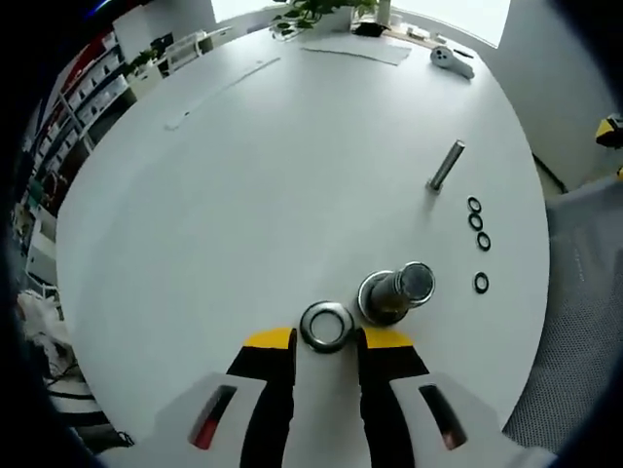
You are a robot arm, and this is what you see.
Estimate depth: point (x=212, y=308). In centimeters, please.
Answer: 13.9 centimeters.
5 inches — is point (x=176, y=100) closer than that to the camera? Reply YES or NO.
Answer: NO.
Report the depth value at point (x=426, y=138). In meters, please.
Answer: 0.207 meters.
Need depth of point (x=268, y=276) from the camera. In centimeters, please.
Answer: 14.9 centimeters.
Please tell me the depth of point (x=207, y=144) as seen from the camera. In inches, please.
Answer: 8.4 inches.
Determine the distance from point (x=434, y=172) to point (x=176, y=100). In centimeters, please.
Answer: 51.8 centimeters.
